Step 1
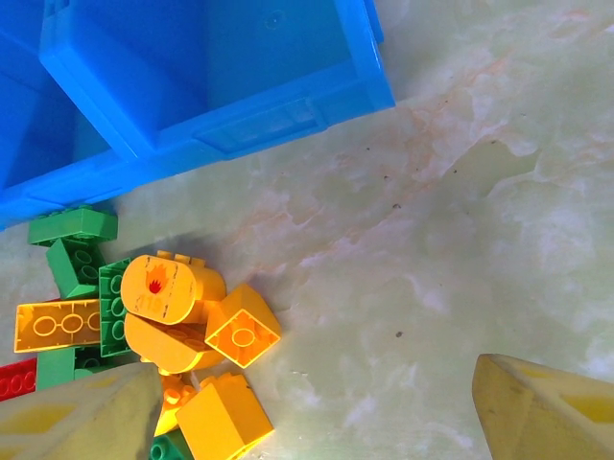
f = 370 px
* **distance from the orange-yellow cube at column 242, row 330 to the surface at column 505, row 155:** 17.6 cm
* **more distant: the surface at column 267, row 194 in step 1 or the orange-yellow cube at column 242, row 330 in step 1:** the surface at column 267, row 194 in step 1
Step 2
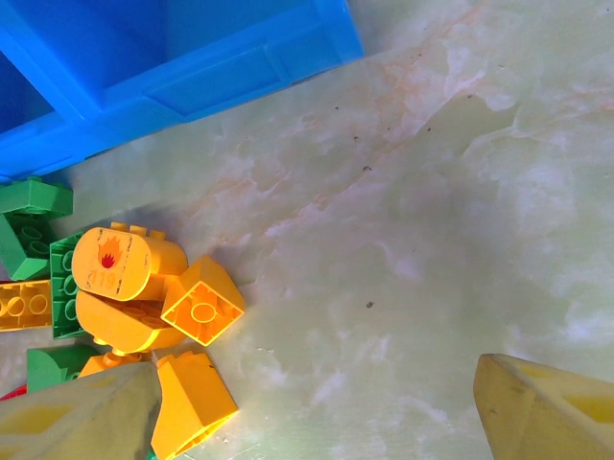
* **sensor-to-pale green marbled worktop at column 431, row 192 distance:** 18.7 cm
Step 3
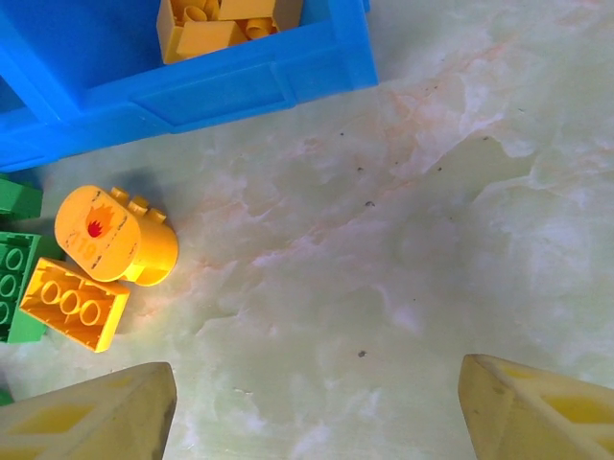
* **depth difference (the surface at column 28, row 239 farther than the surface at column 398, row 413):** 5.9 cm
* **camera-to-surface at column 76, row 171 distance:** 25.1 cm
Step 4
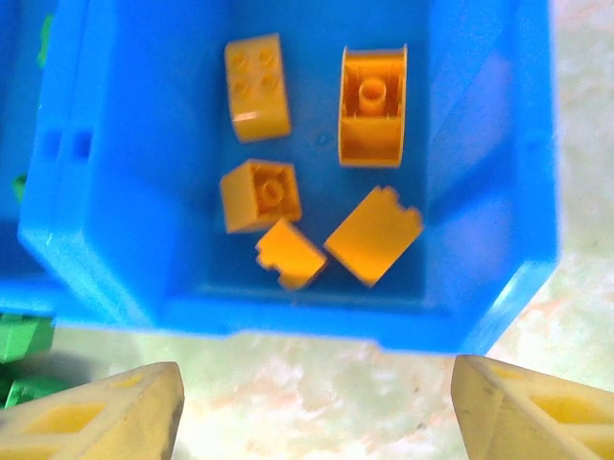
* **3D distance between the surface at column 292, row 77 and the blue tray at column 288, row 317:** 15.2 cm
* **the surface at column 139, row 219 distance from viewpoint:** 14.6 cm
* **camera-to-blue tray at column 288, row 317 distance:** 16.3 cm
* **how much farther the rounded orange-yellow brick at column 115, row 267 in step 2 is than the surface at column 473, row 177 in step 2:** 3.1 cm
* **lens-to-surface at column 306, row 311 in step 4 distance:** 16.2 cm
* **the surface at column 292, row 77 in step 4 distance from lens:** 23.4 cm
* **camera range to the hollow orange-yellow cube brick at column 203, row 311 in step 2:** 20.1 cm
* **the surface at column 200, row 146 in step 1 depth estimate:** 22.5 cm
